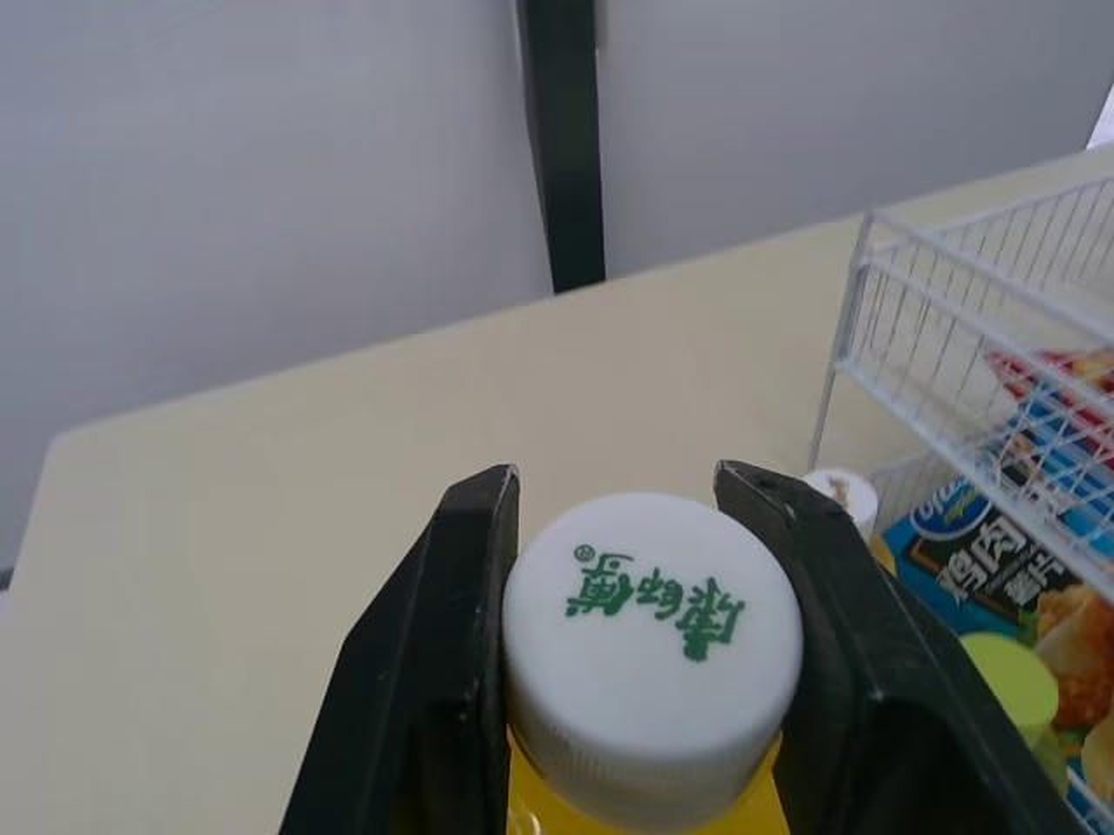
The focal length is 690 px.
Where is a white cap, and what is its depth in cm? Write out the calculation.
Pixel: (651, 618)
Edges: (507, 662), (799, 662)
Apparent size = 799 - 507 = 292 px
Real size ≈ 2.8 cm
Distance from the camera = focal length × real size / apparent size = 690 × 2.8 / 292 = 6.6 cm
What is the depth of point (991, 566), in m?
0.32
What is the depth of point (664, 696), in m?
0.06
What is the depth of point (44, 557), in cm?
46.8
